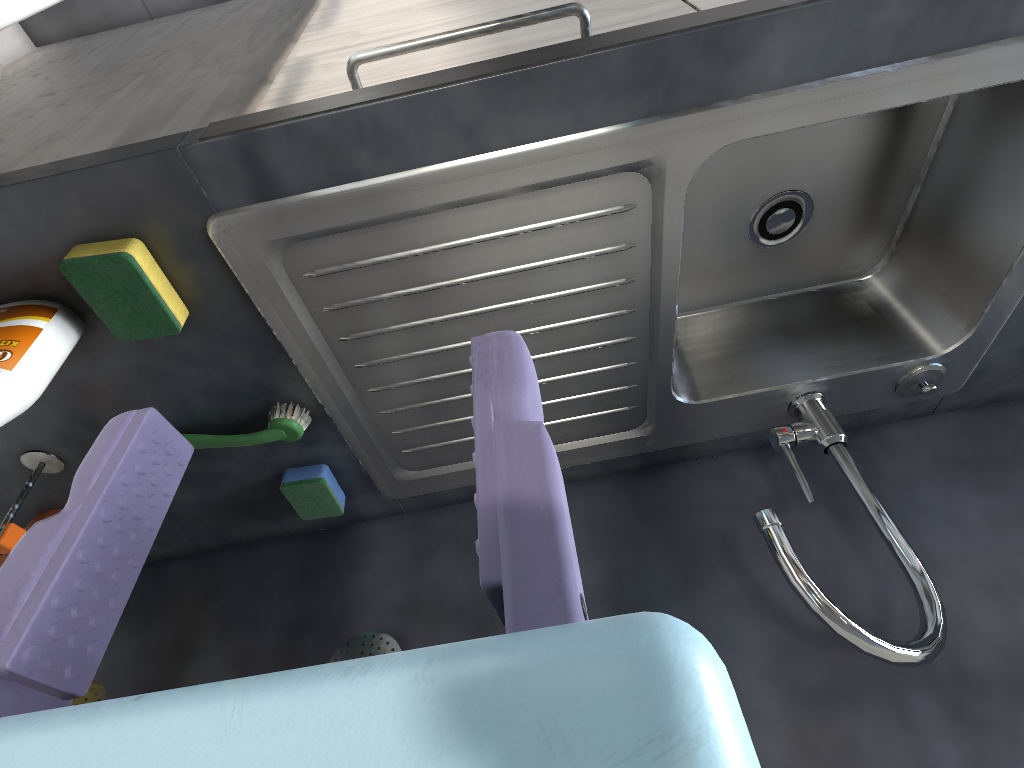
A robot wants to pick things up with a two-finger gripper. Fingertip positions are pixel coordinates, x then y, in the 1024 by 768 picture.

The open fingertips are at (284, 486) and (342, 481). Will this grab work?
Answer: Yes

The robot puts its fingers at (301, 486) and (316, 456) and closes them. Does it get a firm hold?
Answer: No

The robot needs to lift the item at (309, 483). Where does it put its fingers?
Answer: [[279, 479], [332, 467]]

